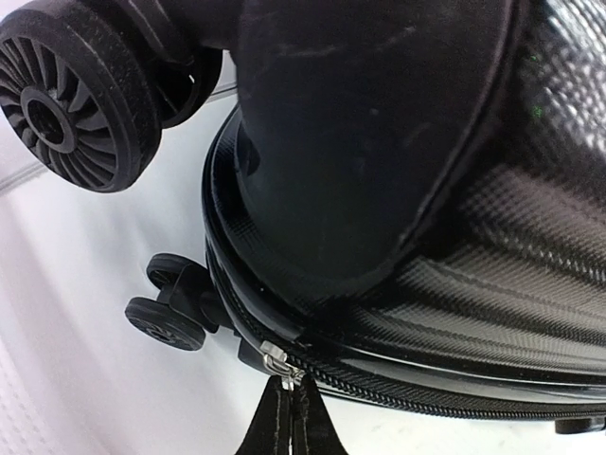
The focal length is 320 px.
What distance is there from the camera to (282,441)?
6.2 cm

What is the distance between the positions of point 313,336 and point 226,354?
0.116 metres

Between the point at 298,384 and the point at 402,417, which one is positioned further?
the point at 402,417

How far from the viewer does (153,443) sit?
0.504 ft

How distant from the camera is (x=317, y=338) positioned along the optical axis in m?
0.103

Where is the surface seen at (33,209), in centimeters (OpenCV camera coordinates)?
(-25.2, -1.2, 24.1)

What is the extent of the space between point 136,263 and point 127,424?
118mm

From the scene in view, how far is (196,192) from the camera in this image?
0.273m

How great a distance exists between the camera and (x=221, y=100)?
357mm

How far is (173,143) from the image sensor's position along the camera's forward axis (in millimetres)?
307

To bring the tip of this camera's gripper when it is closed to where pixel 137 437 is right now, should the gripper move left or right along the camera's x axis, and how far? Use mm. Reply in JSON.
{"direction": "left", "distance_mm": 96}

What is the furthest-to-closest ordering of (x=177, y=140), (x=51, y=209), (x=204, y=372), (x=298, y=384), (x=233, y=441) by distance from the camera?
(x=177, y=140) > (x=51, y=209) > (x=204, y=372) > (x=233, y=441) > (x=298, y=384)

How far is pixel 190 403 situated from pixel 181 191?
174 mm

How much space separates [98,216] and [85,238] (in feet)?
0.078

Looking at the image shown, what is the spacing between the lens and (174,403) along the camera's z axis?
17.2cm

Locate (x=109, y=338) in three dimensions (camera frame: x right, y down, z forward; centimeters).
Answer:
(-12.8, 8.0, 18.9)

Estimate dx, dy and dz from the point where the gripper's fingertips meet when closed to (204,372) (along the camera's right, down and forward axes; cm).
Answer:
(-5.7, 4.3, 9.4)

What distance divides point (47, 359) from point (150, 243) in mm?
123

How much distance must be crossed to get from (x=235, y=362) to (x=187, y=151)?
20.5 cm

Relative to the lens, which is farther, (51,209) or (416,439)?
(51,209)

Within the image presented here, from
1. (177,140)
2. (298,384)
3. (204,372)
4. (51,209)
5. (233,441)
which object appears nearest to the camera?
(298,384)

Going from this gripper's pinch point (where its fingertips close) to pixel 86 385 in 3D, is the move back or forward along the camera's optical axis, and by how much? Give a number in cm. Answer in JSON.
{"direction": "forward", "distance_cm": 7.3}

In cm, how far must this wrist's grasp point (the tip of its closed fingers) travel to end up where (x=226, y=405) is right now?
11.1

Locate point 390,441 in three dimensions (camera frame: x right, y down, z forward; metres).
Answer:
(0.062, 0.141, 0.170)

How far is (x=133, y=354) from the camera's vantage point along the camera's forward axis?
186 mm

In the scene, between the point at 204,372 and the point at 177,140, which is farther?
the point at 177,140

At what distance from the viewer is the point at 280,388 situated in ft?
0.270
